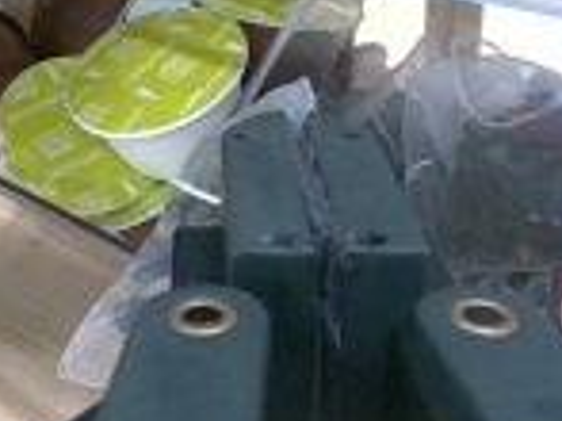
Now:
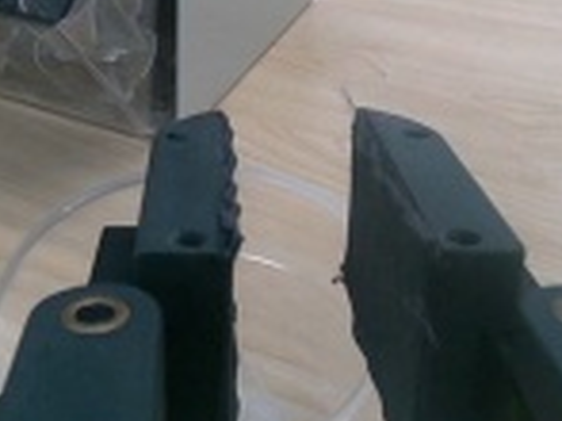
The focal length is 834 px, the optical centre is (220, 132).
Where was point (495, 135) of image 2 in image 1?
out of view
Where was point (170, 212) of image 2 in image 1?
on the gripper
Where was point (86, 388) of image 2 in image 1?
on the gripper
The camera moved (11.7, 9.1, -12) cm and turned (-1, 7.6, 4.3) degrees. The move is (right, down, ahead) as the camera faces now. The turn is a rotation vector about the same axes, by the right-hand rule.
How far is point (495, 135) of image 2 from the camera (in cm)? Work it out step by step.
Match in image 1: out of view, so can't triangulate
Depth ≈ 31.6 cm
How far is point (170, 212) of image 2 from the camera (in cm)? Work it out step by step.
Match in image 1: it moves with the camera, so can't triangulate
Depth ≈ 8.5 cm
